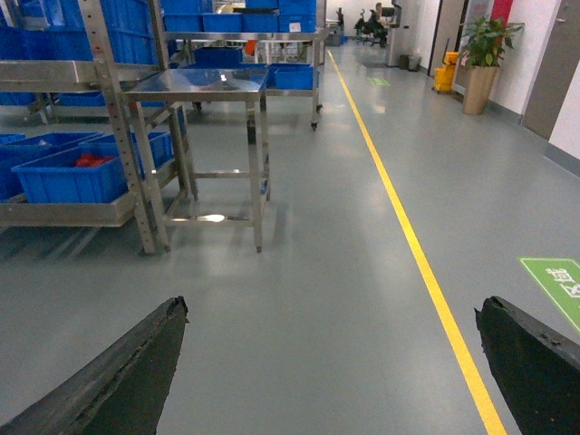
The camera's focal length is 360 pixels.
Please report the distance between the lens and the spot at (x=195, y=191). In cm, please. About 230.5 cm.
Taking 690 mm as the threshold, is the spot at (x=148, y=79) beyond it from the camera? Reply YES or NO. YES
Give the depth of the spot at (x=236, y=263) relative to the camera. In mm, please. 1766 mm from the camera.
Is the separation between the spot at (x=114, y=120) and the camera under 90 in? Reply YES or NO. YES
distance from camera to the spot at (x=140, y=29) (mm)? I'd say 1792 mm.
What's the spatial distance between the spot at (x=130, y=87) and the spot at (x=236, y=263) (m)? Just about 0.916 m.
